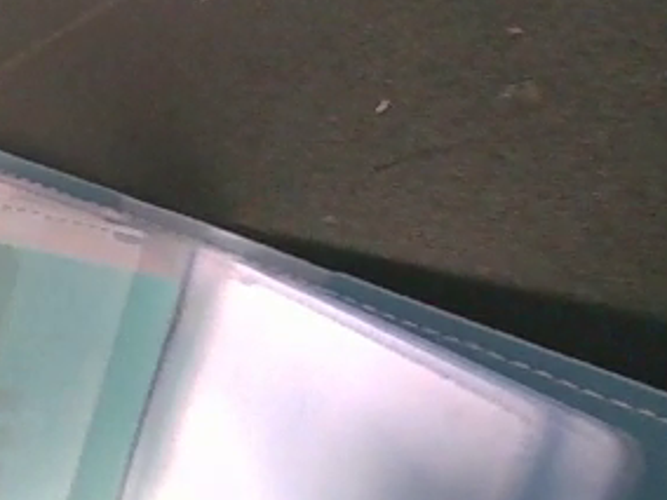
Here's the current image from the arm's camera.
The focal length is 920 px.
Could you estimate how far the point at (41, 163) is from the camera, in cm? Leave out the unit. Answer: 16.3
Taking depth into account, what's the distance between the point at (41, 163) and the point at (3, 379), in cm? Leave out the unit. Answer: 5.8
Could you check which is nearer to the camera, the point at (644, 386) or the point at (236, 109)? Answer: point at (644, 386)
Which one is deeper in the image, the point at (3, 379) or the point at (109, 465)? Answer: point at (109, 465)
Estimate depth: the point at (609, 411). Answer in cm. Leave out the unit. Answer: 11.6
